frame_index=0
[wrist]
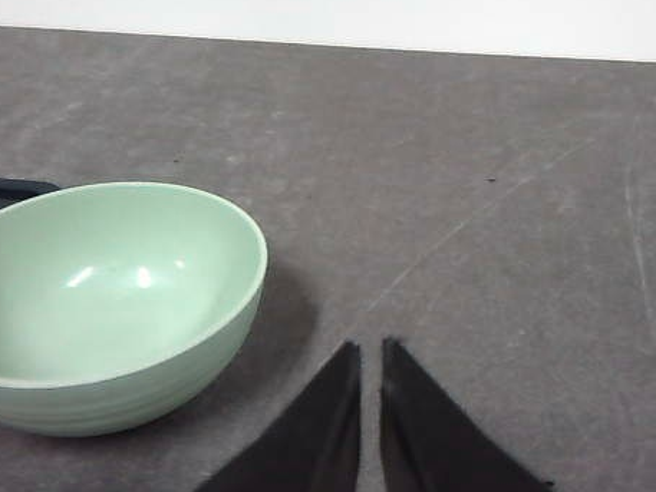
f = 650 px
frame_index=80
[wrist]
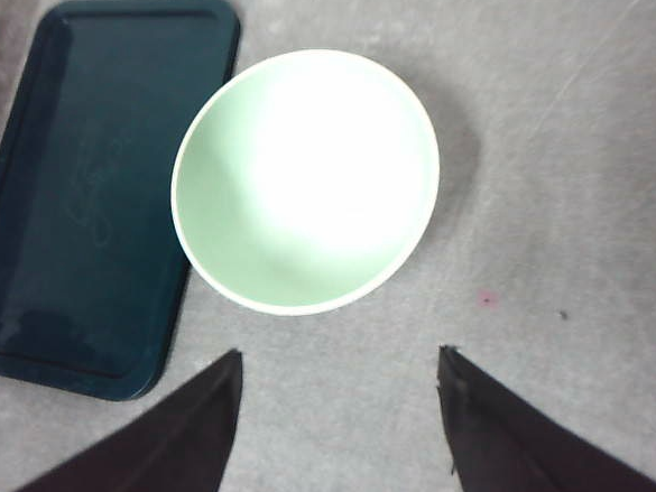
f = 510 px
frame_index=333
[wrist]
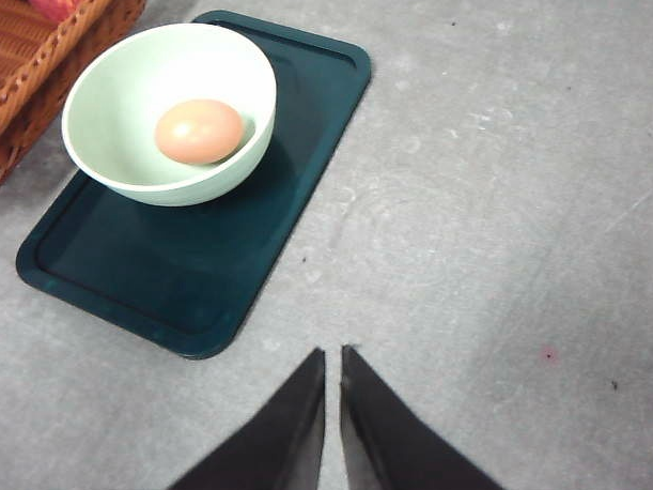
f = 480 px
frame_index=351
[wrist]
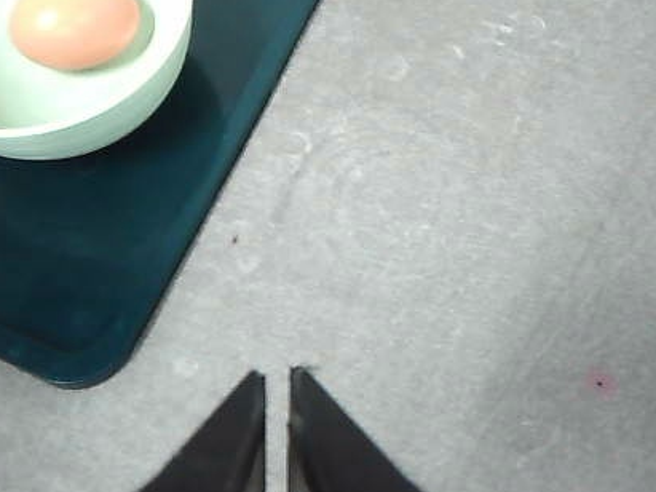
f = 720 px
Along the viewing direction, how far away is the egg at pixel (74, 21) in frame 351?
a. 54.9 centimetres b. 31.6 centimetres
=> b.
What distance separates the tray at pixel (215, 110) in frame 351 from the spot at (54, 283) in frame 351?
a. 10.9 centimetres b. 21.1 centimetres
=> a.
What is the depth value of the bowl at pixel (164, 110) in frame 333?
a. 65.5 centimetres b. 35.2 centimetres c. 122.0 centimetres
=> b.
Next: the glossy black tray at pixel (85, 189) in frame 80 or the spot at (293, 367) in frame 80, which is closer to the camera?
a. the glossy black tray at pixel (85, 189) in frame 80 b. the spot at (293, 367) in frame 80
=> b.
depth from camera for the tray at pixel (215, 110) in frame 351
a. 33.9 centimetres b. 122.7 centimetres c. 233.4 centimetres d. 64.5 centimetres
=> a.
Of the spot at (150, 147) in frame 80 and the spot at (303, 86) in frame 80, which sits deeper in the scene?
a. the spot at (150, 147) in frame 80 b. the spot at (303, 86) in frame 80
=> a.
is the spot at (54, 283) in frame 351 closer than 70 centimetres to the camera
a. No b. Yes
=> b.
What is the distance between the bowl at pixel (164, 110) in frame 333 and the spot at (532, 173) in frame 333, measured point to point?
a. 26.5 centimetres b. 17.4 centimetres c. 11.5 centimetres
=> a.
